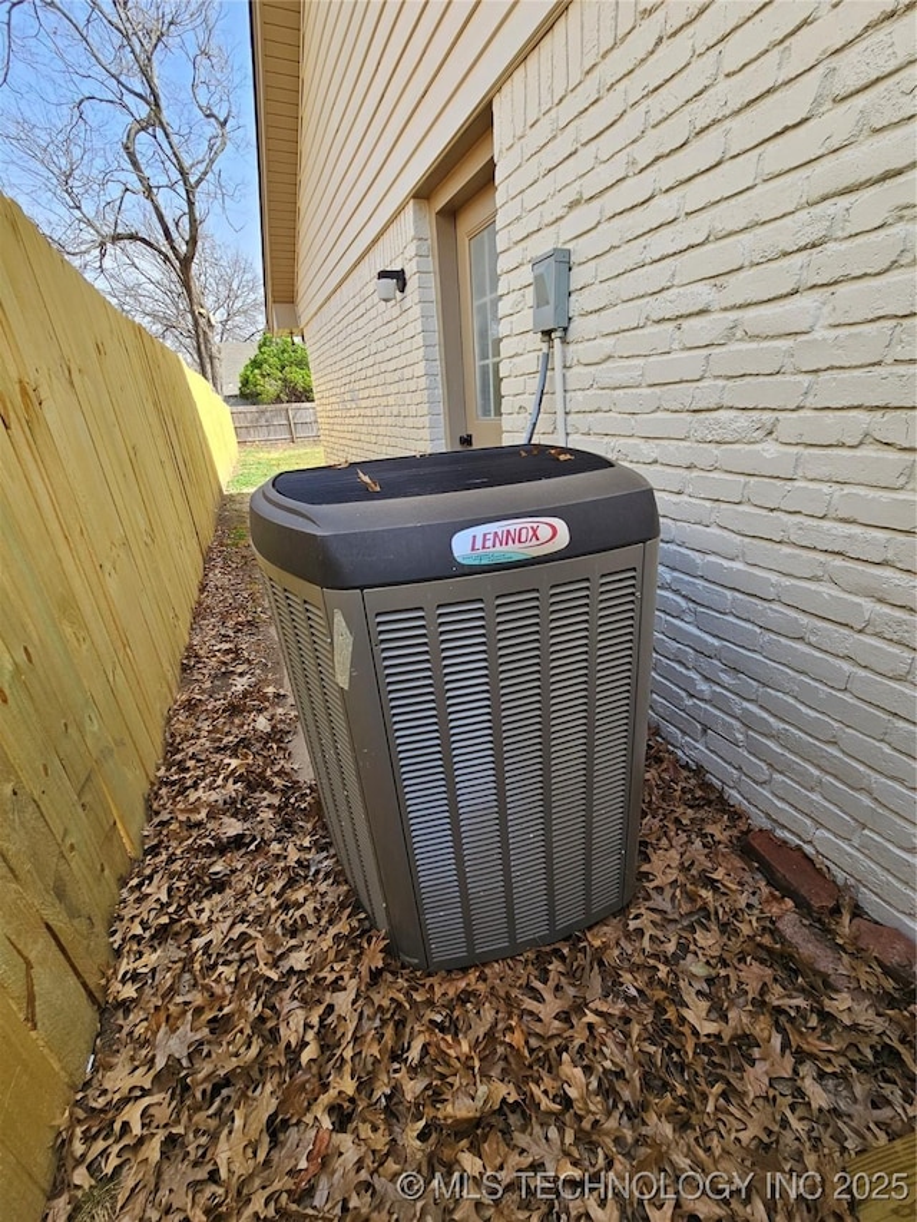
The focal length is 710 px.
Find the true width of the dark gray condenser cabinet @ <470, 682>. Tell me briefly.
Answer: About 73 cm across.
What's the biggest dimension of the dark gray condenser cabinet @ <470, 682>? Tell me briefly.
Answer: My estimate is 105 cm.
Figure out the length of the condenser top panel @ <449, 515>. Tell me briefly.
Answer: Looks like 79 cm.
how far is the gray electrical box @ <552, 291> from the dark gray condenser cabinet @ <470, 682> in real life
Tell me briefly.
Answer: Somewhere around 166 cm.
